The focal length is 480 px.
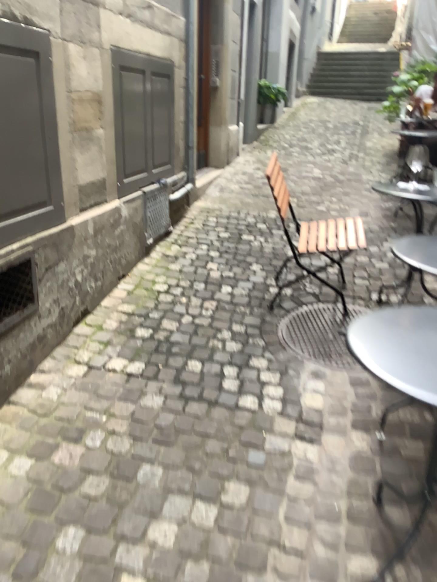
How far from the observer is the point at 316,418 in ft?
6.90

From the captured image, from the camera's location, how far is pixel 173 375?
2338 millimetres

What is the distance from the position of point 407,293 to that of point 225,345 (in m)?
1.44

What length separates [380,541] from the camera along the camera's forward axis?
1.56 metres

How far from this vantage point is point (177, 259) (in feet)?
11.6

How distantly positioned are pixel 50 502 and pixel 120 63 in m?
2.35

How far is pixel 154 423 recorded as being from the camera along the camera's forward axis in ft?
6.64

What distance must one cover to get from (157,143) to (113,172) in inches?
30.5

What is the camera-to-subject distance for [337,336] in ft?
8.98

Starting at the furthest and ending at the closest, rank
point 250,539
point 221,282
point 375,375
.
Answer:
point 221,282 > point 250,539 > point 375,375

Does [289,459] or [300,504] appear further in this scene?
[289,459]

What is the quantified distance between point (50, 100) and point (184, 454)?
1.64m

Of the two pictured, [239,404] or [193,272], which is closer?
[239,404]

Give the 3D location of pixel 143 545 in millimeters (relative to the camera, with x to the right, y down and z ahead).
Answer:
(-237, 834, 1523)

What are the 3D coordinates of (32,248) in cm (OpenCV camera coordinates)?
(-83, -16, 213)

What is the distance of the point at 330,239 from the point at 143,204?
1.31m

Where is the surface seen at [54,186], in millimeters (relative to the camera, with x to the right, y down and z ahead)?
(-769, -464, 2252)

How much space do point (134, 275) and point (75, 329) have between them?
73 cm

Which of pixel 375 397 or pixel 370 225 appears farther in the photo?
pixel 370 225

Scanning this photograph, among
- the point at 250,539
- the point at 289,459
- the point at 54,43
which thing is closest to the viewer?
the point at 250,539

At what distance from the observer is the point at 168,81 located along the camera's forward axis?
3625 millimetres

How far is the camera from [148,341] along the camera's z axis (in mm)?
2588

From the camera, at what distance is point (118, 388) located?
221cm
